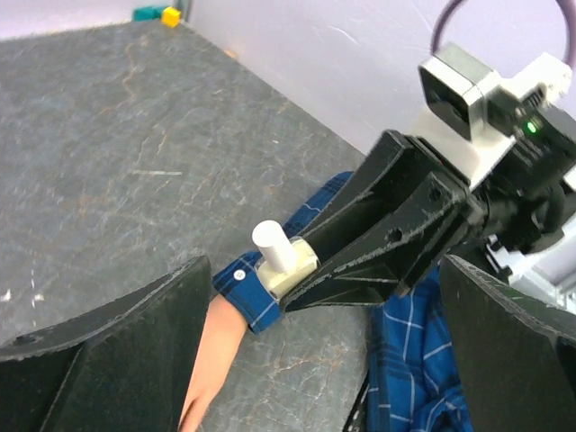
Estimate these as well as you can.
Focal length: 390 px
Operator: In the OpenGL convention, where the camera looks down the negative z axis, which object has a z value nearer to zero, the blue plaid sleeve at (236, 281) or the white cap at (270, 238)?
Options: the white cap | the blue plaid sleeve
Robot: the white cap
Operator: Suppose a person claims the blue plaid sleeve at (236, 281) is farther from the lens than the white cap at (270, 238). Is that person wrong or right?
Options: right | wrong
Robot: right
